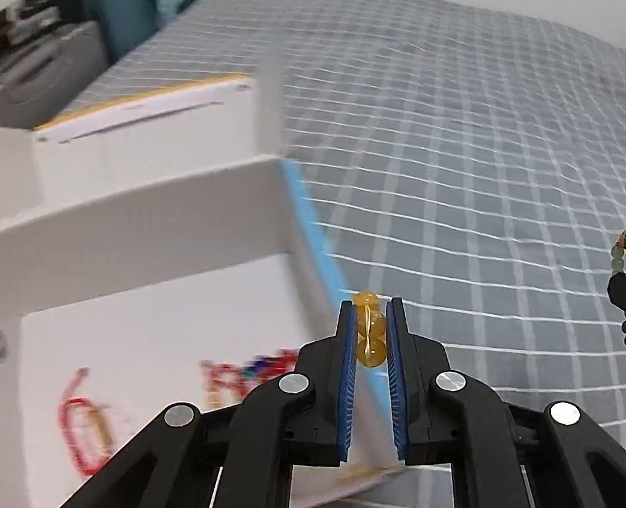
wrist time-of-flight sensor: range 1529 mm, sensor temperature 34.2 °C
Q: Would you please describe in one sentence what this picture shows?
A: A black two-fingered gripper holds some amber-coloured beads beside an open white box containing colourful beaded items, on a grey checked cloth.
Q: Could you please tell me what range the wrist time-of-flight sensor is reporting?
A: The wrist time-of-flight sensor is reporting a range of 1529 mm.
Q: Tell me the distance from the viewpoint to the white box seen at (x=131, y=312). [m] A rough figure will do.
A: 0.33m
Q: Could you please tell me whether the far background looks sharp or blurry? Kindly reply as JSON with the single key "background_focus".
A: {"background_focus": "blurry"}
